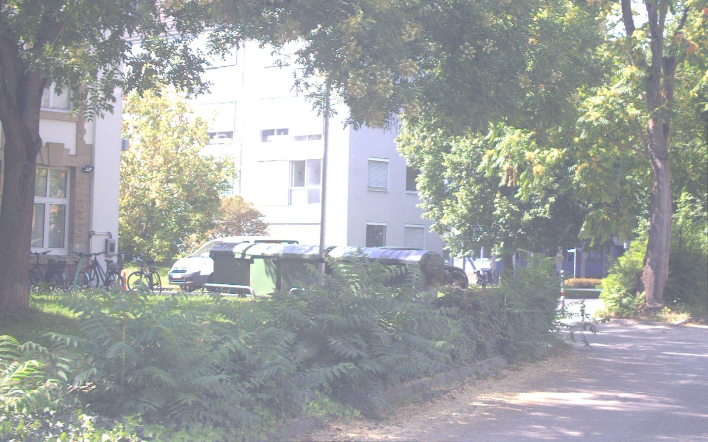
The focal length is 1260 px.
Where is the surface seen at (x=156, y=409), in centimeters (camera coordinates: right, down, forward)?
(-122, 119, 786)

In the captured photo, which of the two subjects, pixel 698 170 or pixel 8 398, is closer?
pixel 8 398

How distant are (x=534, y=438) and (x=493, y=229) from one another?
33873mm

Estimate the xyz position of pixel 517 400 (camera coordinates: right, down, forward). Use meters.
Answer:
(1.66, 1.83, 12.63)

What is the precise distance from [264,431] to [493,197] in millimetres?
35663

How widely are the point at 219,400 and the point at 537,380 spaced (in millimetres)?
6933

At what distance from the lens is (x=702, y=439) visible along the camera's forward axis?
10597mm

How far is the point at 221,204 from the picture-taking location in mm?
49260

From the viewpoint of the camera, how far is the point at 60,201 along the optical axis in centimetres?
3221

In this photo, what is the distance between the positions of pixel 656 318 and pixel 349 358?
18.0 m

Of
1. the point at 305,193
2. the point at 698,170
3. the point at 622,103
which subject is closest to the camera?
the point at 622,103

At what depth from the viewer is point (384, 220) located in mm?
60364

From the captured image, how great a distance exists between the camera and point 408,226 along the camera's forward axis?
61460 mm

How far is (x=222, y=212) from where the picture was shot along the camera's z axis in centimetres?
4949

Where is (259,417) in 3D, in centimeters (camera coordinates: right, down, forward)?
(-61, 131, 828)

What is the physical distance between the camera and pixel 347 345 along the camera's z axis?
10.2 meters

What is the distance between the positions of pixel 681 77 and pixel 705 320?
5.36m

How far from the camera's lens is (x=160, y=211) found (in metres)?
49.4

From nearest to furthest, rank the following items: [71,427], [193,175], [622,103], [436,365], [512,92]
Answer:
[71,427] < [436,365] < [512,92] < [622,103] < [193,175]

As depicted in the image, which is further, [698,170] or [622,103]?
[698,170]

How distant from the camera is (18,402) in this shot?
7786 millimetres

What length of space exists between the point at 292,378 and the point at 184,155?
1590 inches

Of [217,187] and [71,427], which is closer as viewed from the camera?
[71,427]
